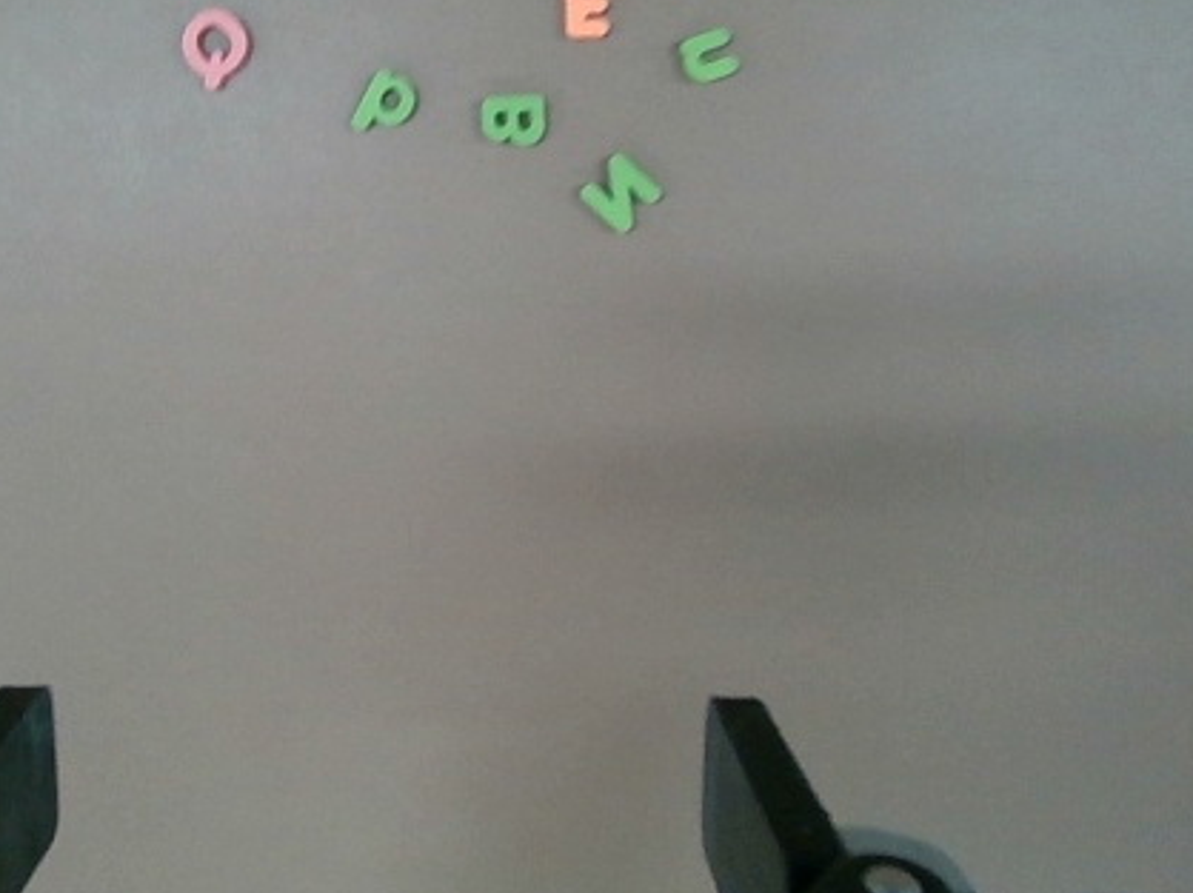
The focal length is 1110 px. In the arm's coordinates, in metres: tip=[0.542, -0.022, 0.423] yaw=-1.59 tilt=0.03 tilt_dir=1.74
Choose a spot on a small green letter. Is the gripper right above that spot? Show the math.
Small green letter: pixel (515, 121)
Spot straight below the gripper: (459, 372)
Gap right in the image ≈ 0.030 m
Gap up in the image ≈ 0.131 m
Image right, in the arm's axes = (cos(yaw), sin(yaw)) = (cos(-1.59), sin(-1.59)) = (-0.019, -1.000)
Image up, in the arm's axes = (-sin(yaw), cos(yaw)) = (1.000, -0.019)
Move = gap right * image right + gap up * image up = 0.030 * (-0.019, -1.000) + 0.131 * (1.000, -0.019) = (0.130, -0.032) m
Goal = tip + move = (0.542, -0.022) + (0.130, -0.032) = (0.672, -0.054) m
Length of the move = sqrt(0.130^2 + (-0.032)^2) = 0.134 m
Lined up (within 0.02 m)? 0.134 >= 0.02, so no
